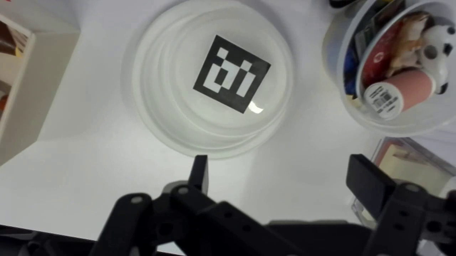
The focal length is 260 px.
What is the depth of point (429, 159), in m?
0.220
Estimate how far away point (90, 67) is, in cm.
24.5
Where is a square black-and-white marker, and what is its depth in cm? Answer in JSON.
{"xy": [233, 72], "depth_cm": 23.8}
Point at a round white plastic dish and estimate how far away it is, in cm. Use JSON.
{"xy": [179, 132], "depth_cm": 26.4}
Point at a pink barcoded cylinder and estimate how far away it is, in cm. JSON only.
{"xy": [394, 94], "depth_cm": 18.6}
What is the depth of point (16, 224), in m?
0.318
